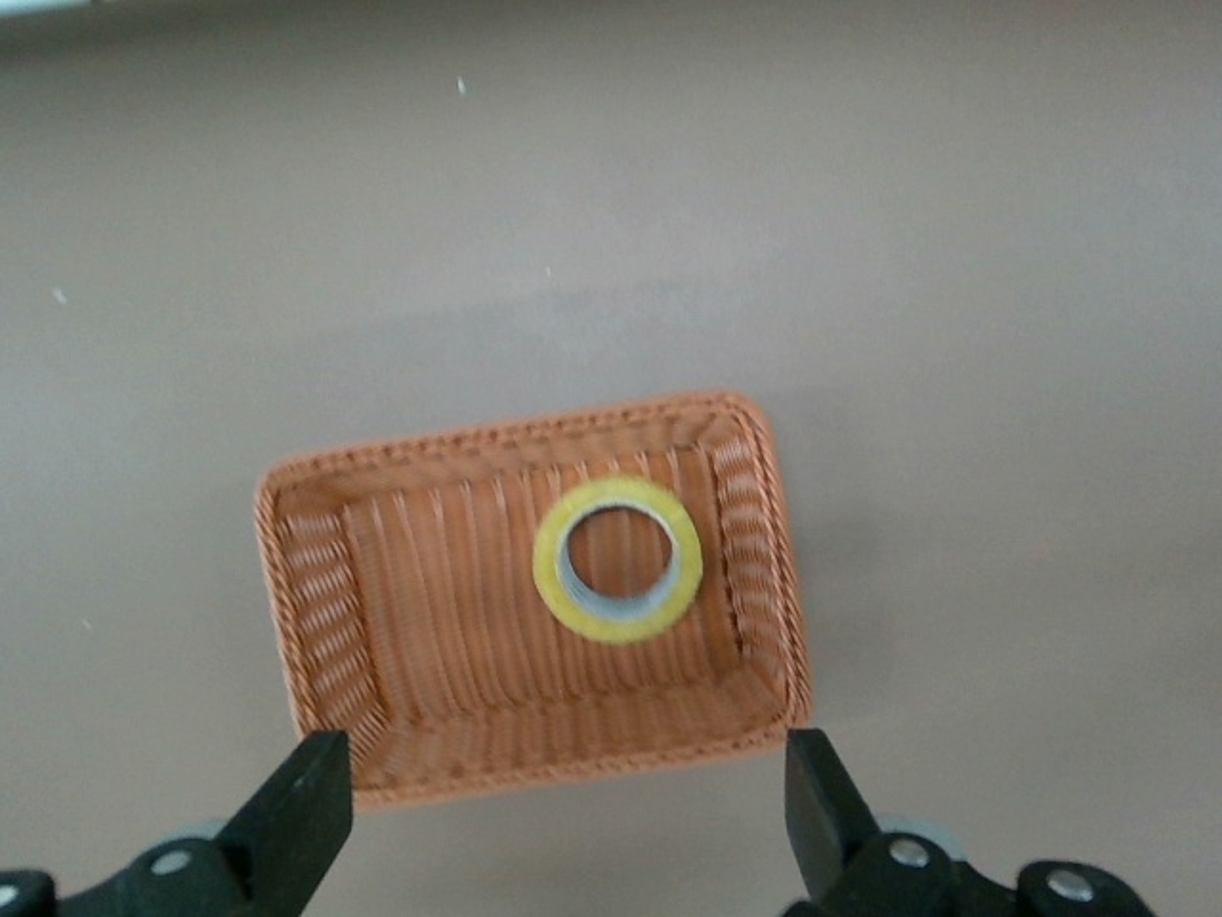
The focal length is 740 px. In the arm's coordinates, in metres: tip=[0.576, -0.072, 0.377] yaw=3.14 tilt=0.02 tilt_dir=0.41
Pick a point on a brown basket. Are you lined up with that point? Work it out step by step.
Brown basket: pixel (422, 644)
Spot straight below the gripper: (611, 506)
Offset right in the picture ≈ -0.138 m
Offset up in the picture ≈ -0.099 m
Picture right, in the arm's axes = (cos(yaw), sin(yaw)) = (cos(3.14), sin(3.14)) = (-1.000, 0.002)
Picture up, in the arm's axes = (-sin(yaw), cos(yaw)) = (-0.002, -1.000)
Move = offset right * picture right + offset up * picture up = -0.138 * (-1.000, 0.002) + (-0.099) * (-0.002, -1.000) = (0.138, 0.099) m
Goal = tip + move = (0.576, -0.072) + (0.138, 0.099) = (0.714, 0.027) m
Distance to move = sqrt(0.138^2 + 0.099^2) = 0.170 m
Lined up (within 0.02 m)? 0.170 >= 0.02, so no
